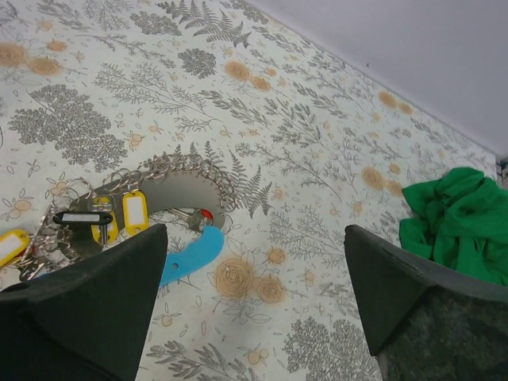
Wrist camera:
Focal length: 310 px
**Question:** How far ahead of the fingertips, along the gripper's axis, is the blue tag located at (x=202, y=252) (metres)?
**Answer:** That'd be 0.08 metres.

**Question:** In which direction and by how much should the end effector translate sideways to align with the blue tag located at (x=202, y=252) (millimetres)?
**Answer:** It comes to 56 millimetres to the left.

